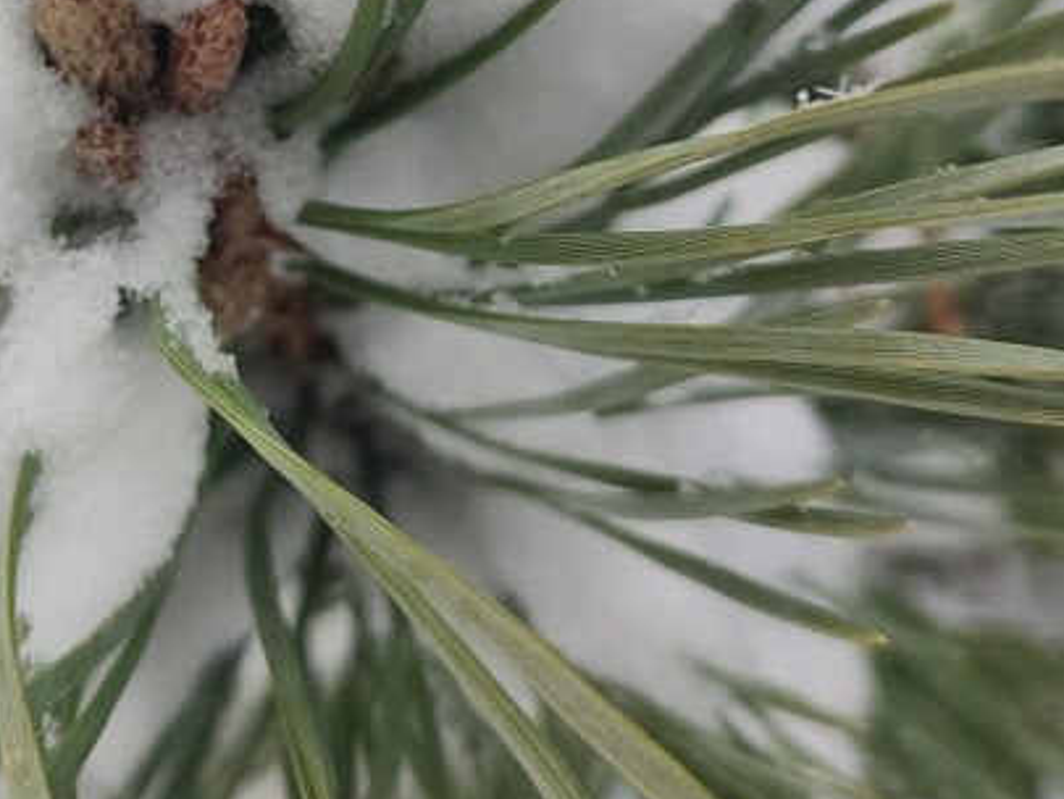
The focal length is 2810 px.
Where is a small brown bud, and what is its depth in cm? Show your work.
Position in the image: (253, 277)
Edges: (221, 182), (285, 361)
Apparent size = √((285 − 221)² + (361 − 182)²) = 190 px
Actual size ≈ 1.1 cm
Distance from the camera = focal length × actual size / apparent size = 2810 × 1.1 / 190 = 16.3 cm
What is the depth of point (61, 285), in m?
0.143
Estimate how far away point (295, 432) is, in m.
0.168
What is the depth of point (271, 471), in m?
0.166
